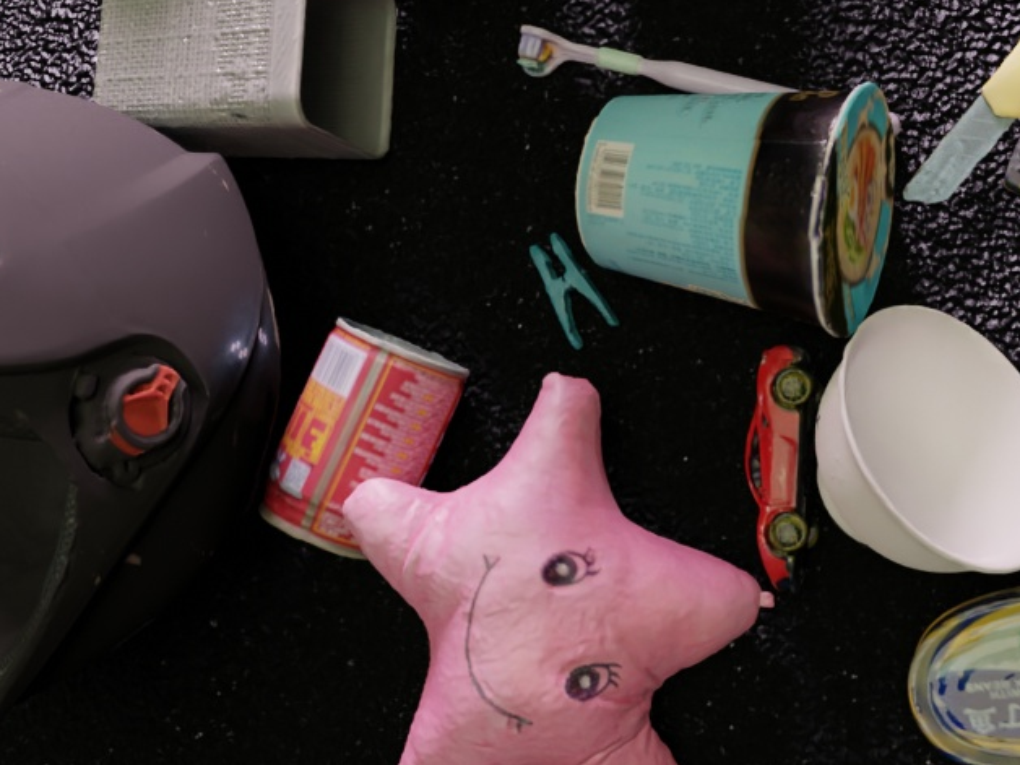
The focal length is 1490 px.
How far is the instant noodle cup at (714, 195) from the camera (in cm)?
65.8
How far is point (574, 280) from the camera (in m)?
0.697
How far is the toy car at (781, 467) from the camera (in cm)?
65.1
